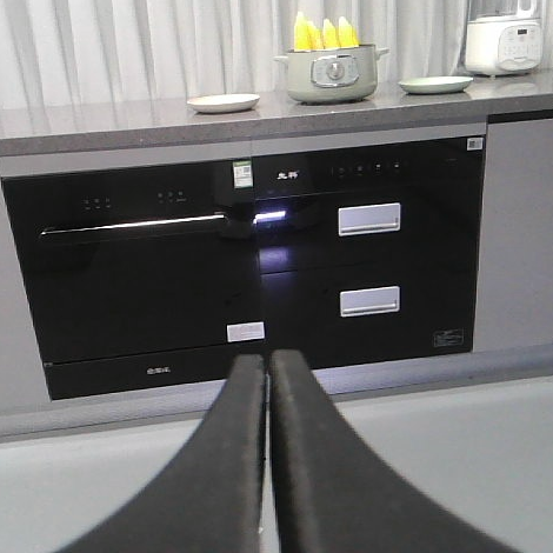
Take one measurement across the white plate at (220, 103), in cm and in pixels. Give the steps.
Actual span ~ 17.0 cm
Edges: (188, 103), (254, 103)
Span in the image = 254 - 188 = 66 px
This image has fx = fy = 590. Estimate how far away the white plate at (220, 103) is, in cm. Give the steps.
Distance = focal length * actual span / span in the image = 590 * 17.0 / 66 = 152.0 cm
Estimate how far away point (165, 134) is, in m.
1.431
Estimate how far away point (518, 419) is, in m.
1.664
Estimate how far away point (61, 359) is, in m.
1.630
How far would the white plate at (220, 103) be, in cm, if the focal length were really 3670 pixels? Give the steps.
Distance = focal length * actual span / span in the image = 3670 * 17.0 / 66 = 945.3 cm
